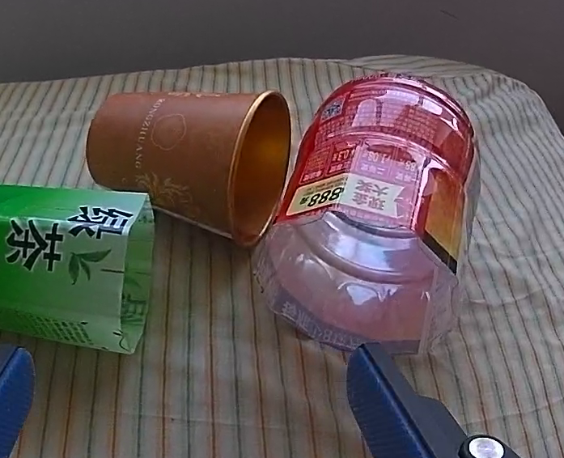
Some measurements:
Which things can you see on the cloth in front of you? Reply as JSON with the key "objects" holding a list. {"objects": ["paper cup", "clear plastic container with a red label", "packet with Chinese writing"]}
Roughly how far is point (193, 443) from the spot at (23, 258) in the actual scene? 3.5 in
Tell me how far into the scene the spot at (23, 258) sits, measured from the camera. 5.9 in
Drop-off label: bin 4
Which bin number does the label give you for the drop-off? Bin 4
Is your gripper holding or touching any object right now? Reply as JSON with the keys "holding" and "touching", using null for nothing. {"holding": null, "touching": null}
Of point (209, 175) and point (301, 22), which is a longer way from the camera? point (301, 22)
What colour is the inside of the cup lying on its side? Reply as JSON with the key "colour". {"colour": "gold"}
